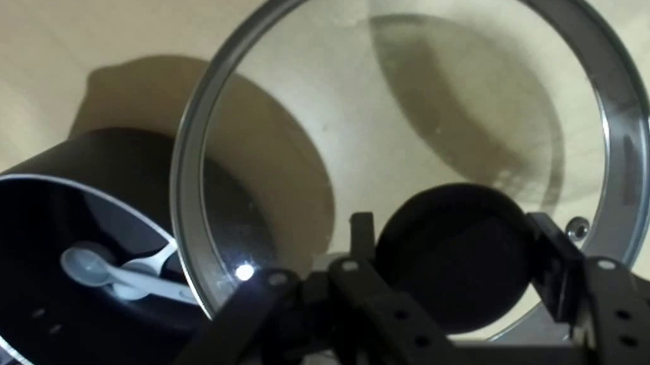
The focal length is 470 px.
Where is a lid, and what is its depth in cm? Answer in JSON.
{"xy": [393, 85], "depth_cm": 29.6}
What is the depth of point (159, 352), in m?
0.41
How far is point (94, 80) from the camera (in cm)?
33.6
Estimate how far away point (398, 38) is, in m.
0.28
